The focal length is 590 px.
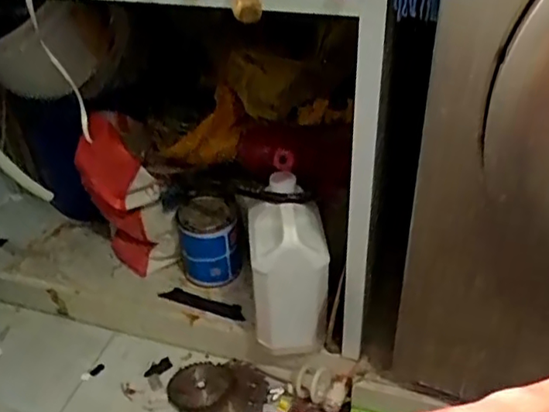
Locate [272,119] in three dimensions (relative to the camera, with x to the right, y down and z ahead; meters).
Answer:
(-0.003, -0.139, 0.944)

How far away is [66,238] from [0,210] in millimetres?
146

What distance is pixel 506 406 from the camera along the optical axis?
28.8 cm

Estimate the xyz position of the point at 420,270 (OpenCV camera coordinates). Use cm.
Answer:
(15.9, 7.0, 63.9)

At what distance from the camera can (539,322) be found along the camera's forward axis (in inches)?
24.66

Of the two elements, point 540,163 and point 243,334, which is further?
point 243,334

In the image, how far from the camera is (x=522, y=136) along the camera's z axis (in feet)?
2.009

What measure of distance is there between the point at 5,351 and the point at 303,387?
0.502 meters

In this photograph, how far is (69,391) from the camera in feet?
3.020

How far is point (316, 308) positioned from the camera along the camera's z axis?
2.577 ft

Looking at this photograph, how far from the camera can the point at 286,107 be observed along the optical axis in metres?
0.965

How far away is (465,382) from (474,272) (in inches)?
8.23

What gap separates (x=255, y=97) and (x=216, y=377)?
0.447 meters

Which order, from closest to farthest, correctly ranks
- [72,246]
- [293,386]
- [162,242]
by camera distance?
[293,386]
[162,242]
[72,246]

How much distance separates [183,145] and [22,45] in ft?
0.984

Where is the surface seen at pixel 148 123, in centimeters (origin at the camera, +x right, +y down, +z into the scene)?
(-22.2, -14.5, 103.3)

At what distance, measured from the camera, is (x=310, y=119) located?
97.2 centimetres

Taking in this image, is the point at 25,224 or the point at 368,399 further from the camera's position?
the point at 25,224

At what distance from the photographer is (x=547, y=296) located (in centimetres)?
59.6

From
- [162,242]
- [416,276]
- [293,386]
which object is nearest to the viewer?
[416,276]

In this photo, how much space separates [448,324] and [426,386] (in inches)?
5.84

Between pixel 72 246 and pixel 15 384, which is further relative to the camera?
pixel 72 246

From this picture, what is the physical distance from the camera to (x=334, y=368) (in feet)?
2.855
